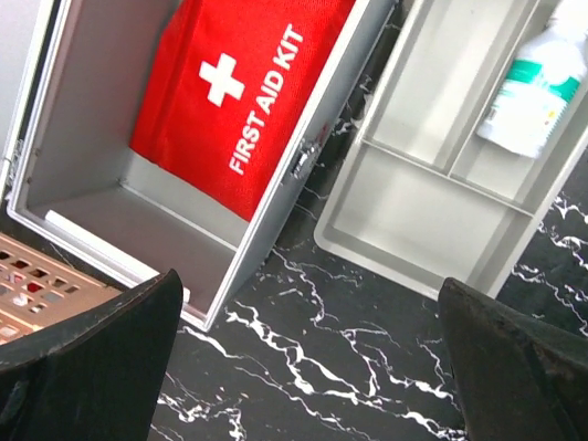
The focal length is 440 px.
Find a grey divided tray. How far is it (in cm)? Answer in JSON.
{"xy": [432, 203], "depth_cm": 34.5}
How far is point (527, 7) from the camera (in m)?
0.30
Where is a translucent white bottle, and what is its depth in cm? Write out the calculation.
Position in the image: (547, 71)
Edges: (516, 56), (577, 87)
Span in pixels = √((577 - 516)² + (87 - 56)²) = 68 px
Real span ≈ 4.3 cm
Depth = focal length · real span / span in pixels = 440 · 4.3 / 68 = 27.8 cm
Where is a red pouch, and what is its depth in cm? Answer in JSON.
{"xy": [248, 41], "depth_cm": 30.0}
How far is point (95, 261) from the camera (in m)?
0.28
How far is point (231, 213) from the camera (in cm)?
37.8
